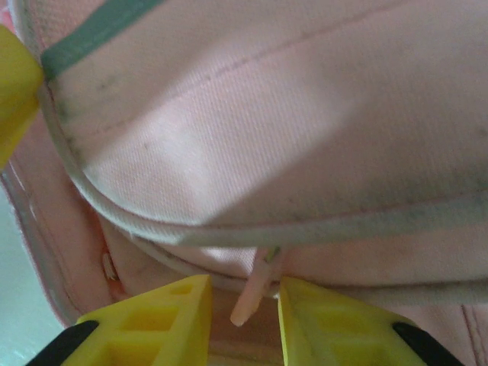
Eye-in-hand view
- Which way does the grey-green strip at pixel column 56, row 57 travel if it's shoved inward, toward the photo's middle, left or right?
- Right
- To extend this photo's scene beyond the gripper, continuing away from the grey-green strip at pixel column 56, row 57, should I add canvas on the left or right edge?
- Right
